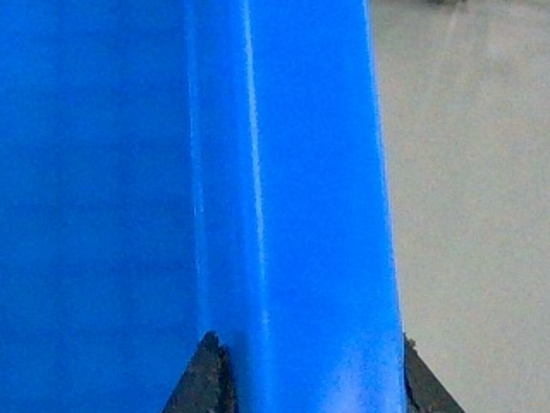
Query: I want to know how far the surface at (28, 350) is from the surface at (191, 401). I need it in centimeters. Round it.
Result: About 15 centimetres apart.
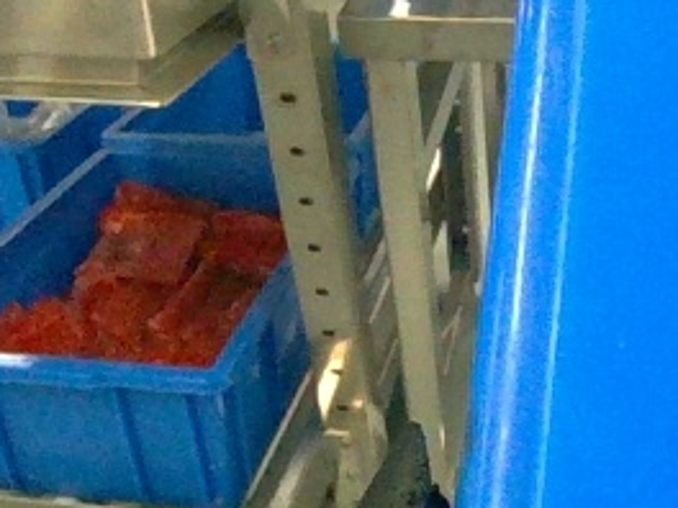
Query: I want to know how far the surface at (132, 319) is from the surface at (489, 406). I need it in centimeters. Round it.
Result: About 119 centimetres apart.
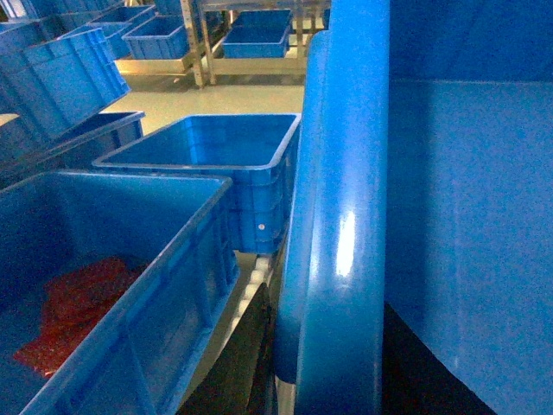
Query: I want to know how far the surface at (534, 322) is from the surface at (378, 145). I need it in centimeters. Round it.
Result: About 20 centimetres apart.
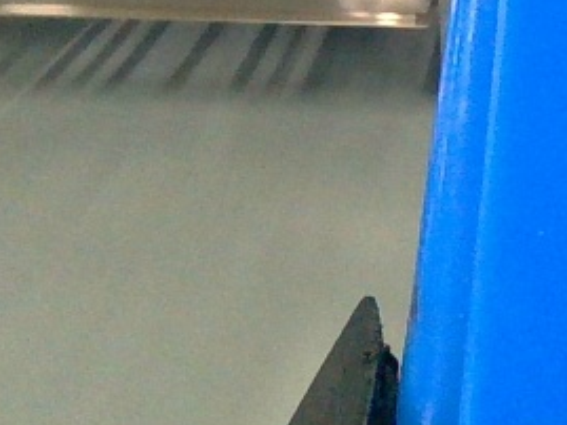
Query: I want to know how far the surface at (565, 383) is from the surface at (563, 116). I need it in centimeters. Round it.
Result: About 2 centimetres apart.
